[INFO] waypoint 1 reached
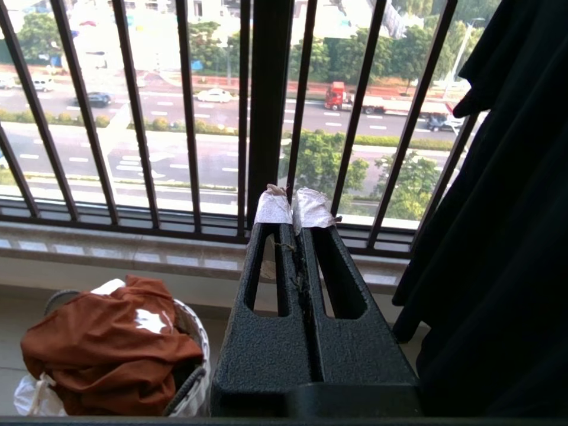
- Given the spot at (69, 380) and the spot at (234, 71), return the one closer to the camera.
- the spot at (69, 380)
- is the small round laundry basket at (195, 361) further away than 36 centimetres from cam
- yes
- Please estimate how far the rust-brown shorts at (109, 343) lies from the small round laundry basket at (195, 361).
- 18.0 centimetres
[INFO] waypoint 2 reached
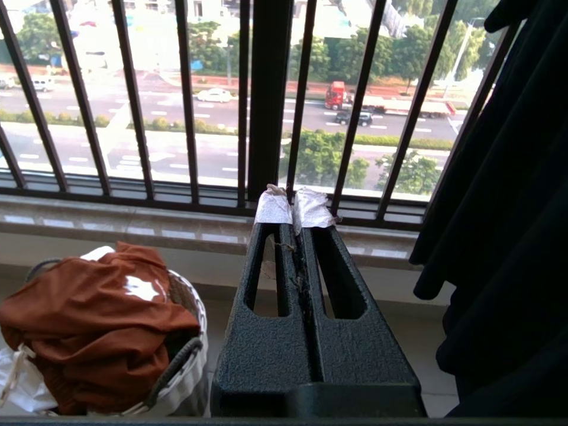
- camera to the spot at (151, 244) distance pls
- 104.5 centimetres
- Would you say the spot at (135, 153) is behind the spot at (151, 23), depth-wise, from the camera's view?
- yes
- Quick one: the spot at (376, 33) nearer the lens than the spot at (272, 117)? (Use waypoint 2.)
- yes
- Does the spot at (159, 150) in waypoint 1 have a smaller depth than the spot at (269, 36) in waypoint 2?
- no
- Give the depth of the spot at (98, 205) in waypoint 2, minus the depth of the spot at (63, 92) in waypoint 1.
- 21.2 centimetres
